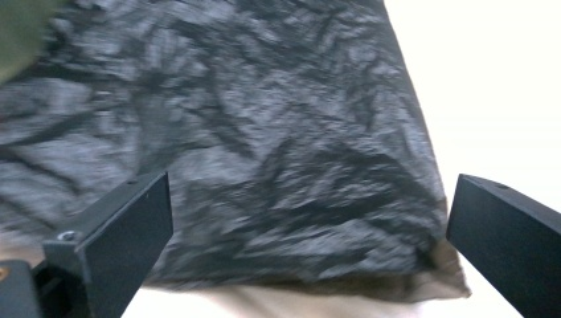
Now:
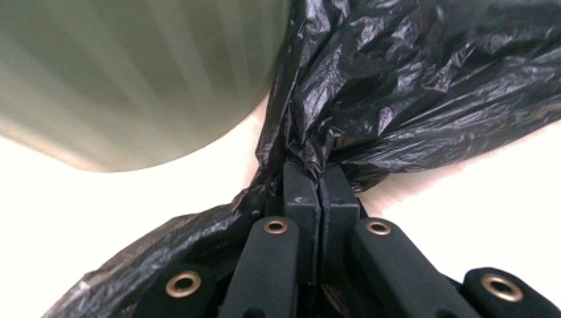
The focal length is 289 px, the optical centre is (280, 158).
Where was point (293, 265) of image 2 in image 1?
on the gripper
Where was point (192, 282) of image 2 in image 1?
on the gripper
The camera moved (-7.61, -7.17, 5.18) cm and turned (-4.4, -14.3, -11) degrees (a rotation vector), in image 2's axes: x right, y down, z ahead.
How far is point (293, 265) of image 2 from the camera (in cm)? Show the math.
In image 1: it moves with the camera, so can't triangulate
Depth by eye ≈ 5.9 cm
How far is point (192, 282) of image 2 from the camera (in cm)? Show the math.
In image 1: it moves with the camera, so can't triangulate
Depth by eye ≈ 5.8 cm
